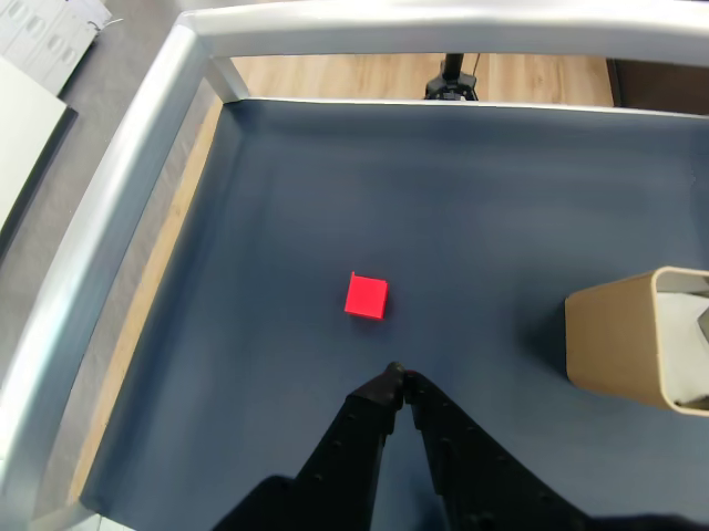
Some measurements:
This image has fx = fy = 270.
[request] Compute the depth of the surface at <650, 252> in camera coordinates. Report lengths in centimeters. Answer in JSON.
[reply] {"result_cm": 17.1}
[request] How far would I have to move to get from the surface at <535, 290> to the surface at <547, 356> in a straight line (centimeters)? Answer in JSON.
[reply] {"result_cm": 4.1}
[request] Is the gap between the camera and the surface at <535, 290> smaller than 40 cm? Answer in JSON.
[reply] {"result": true}
